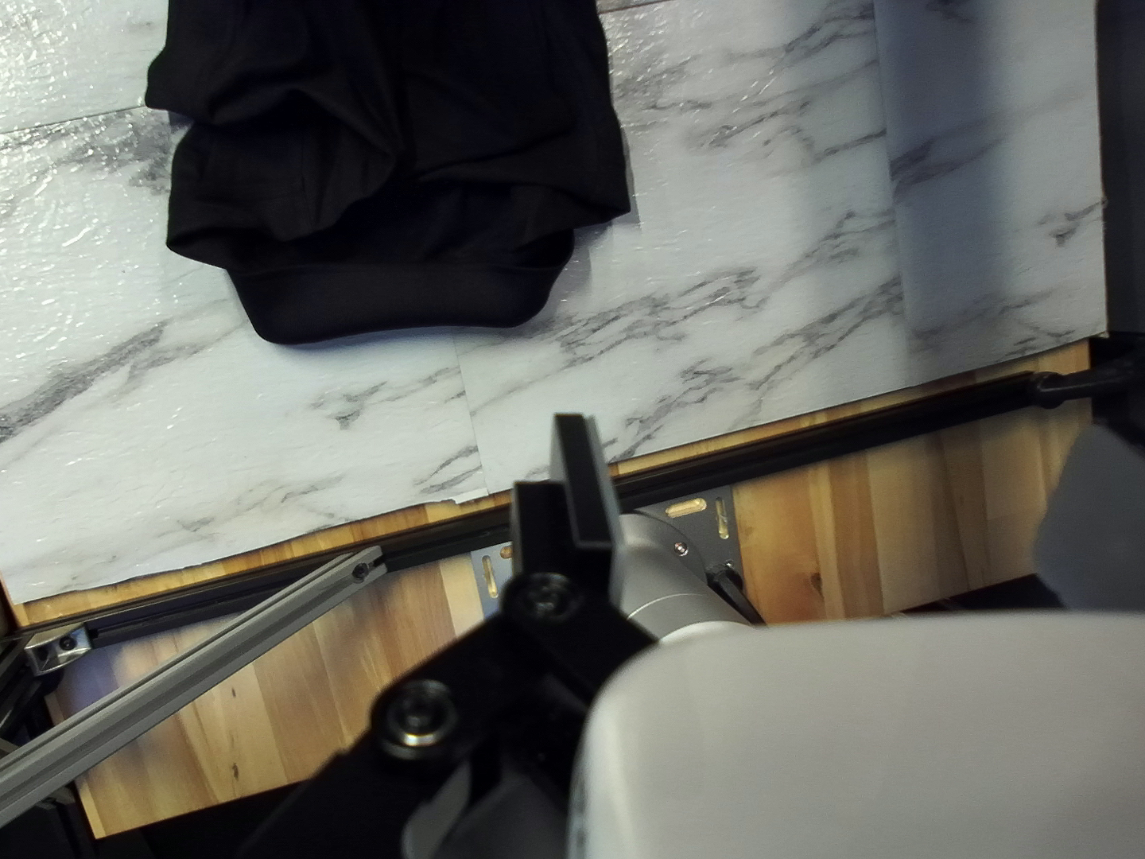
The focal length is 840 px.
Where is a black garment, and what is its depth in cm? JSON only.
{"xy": [399, 156], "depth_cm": 47.6}
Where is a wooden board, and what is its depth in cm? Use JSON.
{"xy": [882, 529], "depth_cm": 61.2}
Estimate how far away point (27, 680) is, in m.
0.49
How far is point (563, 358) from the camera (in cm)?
54.5
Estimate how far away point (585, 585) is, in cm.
10.7
